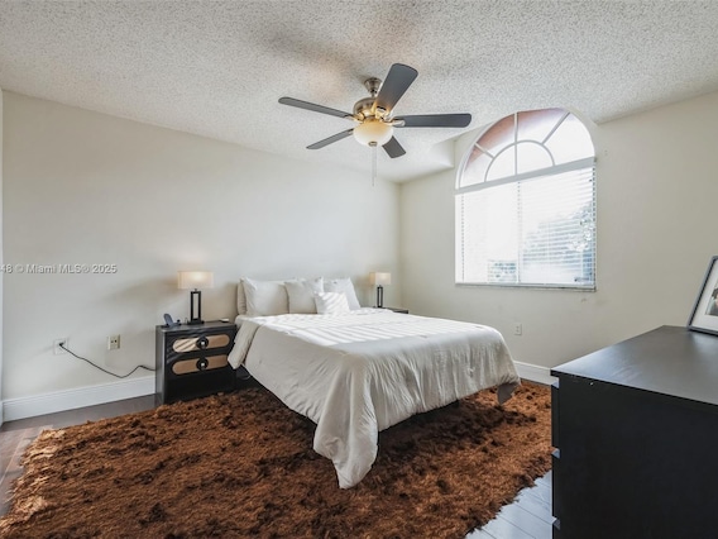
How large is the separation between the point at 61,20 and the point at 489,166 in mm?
3795

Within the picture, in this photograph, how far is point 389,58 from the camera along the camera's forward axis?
2.13 metres

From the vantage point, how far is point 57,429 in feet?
7.60

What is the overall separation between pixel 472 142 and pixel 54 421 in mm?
4734

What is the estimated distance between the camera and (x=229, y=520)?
1438mm

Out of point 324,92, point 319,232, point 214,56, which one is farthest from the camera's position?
point 319,232

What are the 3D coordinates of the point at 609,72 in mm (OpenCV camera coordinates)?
(1684, -1321, 2264)

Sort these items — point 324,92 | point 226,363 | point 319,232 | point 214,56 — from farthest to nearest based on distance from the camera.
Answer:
point 319,232, point 226,363, point 324,92, point 214,56

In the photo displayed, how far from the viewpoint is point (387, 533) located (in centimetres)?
137

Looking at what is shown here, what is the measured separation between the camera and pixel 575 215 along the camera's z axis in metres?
3.18

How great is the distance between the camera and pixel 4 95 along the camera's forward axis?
8.34 ft

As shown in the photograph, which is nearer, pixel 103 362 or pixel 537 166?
pixel 103 362

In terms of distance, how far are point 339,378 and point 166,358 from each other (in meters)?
1.78

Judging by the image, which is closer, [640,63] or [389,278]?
[640,63]

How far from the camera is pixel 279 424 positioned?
7.75 feet

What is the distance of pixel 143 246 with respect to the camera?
10.1ft

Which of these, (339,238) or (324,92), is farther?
(339,238)

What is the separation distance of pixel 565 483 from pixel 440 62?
2304 mm

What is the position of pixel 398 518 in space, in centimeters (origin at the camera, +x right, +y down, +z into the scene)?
(17, 107, 145)

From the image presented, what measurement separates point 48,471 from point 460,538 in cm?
211

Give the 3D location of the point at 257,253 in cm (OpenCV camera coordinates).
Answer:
(-113, -18, 373)

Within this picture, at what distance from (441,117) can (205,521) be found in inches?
101

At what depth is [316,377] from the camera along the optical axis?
198 centimetres
